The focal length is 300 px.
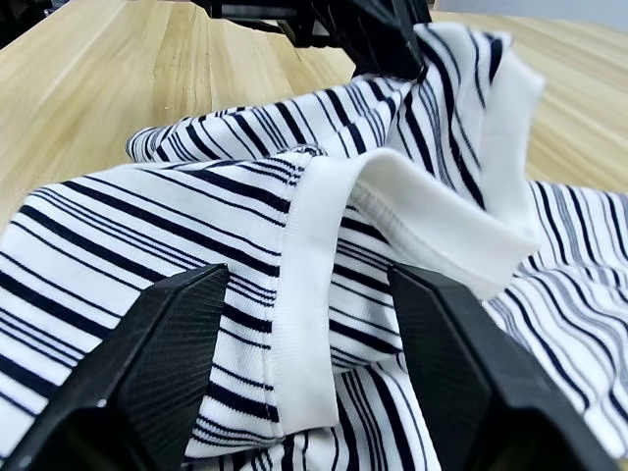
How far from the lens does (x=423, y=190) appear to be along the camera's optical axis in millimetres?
101

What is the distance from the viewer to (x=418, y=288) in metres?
0.075

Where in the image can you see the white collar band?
(393, 196)

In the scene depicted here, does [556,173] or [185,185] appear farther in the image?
[556,173]

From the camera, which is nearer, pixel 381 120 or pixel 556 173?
pixel 381 120

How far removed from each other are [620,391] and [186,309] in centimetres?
16.3

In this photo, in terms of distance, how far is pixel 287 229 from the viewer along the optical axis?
10.3cm

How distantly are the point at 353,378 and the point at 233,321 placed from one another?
0.049 metres

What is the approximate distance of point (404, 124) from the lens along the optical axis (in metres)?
0.114

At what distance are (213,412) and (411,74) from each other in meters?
0.135

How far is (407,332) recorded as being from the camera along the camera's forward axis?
0.084m

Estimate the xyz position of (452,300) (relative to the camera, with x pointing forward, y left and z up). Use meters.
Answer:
(0.066, -0.031, -0.011)

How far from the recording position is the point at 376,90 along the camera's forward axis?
120 mm

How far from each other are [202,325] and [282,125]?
0.305 ft

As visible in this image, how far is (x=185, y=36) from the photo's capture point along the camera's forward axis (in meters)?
0.387

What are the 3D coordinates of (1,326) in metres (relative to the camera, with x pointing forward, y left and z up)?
(0.101, 0.108, -0.026)

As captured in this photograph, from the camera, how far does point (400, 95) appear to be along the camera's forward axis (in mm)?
113

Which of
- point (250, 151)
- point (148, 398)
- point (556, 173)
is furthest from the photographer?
point (556, 173)
